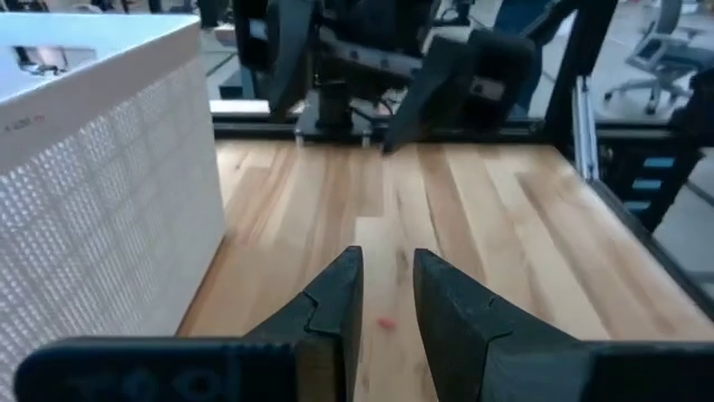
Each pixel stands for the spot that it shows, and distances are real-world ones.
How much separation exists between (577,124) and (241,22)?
51.5 centimetres

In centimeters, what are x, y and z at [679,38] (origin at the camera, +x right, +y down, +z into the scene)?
(282.8, -146.0, 315.8)

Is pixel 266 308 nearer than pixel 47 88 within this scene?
No

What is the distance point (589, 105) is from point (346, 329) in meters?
0.610

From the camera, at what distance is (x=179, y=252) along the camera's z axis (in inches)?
11.73

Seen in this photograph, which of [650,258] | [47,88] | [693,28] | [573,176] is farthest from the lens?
[693,28]

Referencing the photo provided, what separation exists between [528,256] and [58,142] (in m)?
0.399

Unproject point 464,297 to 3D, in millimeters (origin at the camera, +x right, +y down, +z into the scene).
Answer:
(22, 19, 74)

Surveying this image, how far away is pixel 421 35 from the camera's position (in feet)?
0.738

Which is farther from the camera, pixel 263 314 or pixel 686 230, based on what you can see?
pixel 686 230

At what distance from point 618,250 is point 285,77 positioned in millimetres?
398

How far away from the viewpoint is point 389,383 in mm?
274

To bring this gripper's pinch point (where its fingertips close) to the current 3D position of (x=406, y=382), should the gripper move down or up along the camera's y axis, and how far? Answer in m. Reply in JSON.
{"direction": "down", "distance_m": 0.117}

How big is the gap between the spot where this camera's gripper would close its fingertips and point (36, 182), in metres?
0.162

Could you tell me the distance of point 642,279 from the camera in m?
0.358

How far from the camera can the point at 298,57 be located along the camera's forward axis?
0.203 m

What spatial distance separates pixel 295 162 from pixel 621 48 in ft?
16.906

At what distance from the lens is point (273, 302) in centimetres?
33.8

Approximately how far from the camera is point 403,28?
0.221m

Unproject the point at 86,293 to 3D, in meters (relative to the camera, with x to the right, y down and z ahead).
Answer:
(-0.147, 0.048, 0.193)

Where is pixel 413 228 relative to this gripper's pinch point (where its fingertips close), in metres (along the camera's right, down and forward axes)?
(0.054, 0.009, 0.318)

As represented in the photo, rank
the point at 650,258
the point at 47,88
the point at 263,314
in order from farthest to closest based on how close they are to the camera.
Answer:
the point at 650,258 > the point at 263,314 > the point at 47,88

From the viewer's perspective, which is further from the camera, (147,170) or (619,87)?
(619,87)

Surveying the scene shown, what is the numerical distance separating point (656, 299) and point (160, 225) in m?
0.439

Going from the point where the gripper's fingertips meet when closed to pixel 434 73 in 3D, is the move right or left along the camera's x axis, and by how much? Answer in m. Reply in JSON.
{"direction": "right", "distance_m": 0.032}

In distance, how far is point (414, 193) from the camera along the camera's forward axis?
19.26 inches

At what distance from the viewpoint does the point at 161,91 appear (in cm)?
25.1
